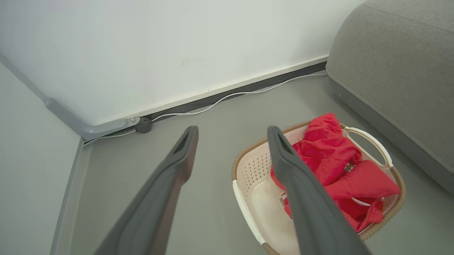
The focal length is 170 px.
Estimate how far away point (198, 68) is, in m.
0.56
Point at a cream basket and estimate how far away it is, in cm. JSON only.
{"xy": [248, 169], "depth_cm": 37.2}
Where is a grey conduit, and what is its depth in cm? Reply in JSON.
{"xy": [89, 129], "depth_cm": 53.6}
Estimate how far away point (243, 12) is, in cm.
48.3
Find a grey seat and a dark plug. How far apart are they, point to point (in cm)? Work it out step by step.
Grey seat: pixel (397, 78), depth ~ 34.9 cm
Dark plug: pixel (143, 125), depth ~ 58.5 cm
Gap in the image plane ~ 65.3 cm
Depth gap = 58.5 - 34.9 = 23.6 cm
Total distance = sqrt(gap in the image plane**2 + depth gap**2) = sqrt(65.3**2 + 23.6**2) = 69.4 cm
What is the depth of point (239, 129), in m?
0.56
